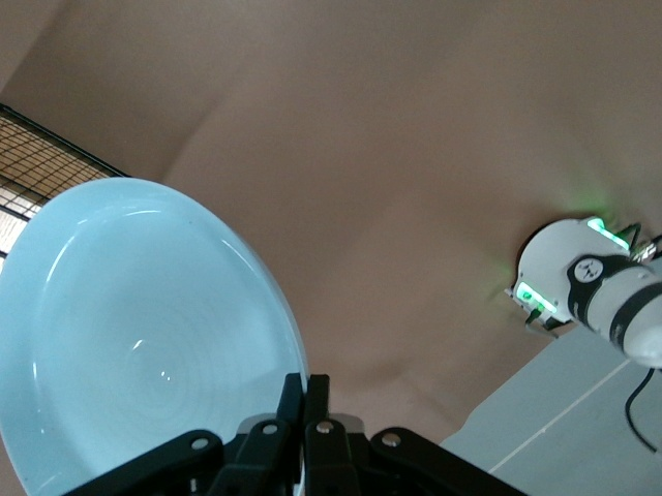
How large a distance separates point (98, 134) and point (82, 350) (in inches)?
15.35

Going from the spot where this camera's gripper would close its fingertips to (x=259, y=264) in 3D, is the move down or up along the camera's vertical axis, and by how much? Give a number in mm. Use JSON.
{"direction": "up", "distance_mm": 54}

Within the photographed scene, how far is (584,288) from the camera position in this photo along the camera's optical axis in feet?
1.864

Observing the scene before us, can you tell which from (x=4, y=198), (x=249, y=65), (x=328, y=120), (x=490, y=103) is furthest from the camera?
(x=490, y=103)

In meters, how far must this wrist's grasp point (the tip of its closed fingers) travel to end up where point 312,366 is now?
0.557

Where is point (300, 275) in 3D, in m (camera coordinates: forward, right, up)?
(0.613, -0.051, -0.039)

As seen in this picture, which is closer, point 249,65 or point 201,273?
point 201,273

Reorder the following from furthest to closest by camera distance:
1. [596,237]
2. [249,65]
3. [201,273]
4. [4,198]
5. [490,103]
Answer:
[596,237], [490,103], [249,65], [4,198], [201,273]

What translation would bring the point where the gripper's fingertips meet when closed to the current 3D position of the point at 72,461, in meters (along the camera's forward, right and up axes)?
(0.004, -0.099, -0.030)

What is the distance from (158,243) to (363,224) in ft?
1.495

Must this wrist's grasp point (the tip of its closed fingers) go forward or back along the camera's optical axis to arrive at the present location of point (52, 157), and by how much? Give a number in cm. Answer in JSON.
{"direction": "forward", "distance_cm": 25.2}

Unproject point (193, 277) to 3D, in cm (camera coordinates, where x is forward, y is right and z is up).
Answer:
(15.5, -5.4, -1.1)

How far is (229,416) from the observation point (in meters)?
0.161

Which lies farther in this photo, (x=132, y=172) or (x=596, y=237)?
(x=596, y=237)

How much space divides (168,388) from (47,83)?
439mm

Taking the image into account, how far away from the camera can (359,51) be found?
0.489 metres

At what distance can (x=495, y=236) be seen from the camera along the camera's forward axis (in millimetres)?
659

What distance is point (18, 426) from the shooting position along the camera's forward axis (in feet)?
0.525

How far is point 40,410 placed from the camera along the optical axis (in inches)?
6.52

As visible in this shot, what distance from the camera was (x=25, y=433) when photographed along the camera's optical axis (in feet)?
0.528

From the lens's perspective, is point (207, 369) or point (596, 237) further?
point (596, 237)

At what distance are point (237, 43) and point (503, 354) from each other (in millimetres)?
719

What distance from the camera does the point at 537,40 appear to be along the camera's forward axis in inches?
20.82

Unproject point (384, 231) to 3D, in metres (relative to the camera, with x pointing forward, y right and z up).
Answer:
(0.610, 0.077, 0.027)

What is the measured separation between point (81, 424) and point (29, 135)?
38.4cm

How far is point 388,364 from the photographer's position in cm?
73.7

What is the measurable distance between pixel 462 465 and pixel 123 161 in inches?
20.19
